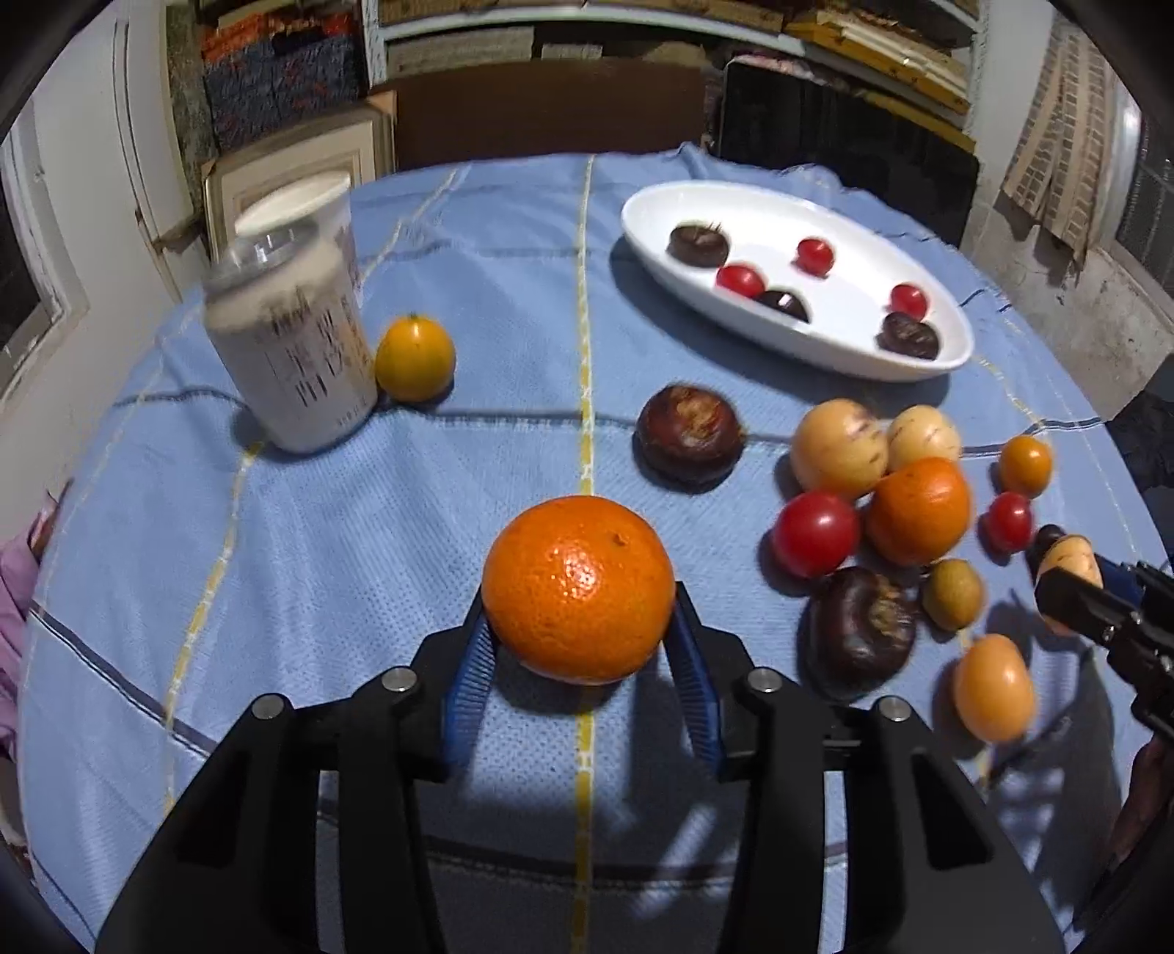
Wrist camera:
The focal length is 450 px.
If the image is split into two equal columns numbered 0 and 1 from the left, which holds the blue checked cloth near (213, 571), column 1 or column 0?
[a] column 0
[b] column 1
[a] column 0
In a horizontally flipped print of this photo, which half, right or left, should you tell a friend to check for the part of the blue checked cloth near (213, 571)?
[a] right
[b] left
[a] right
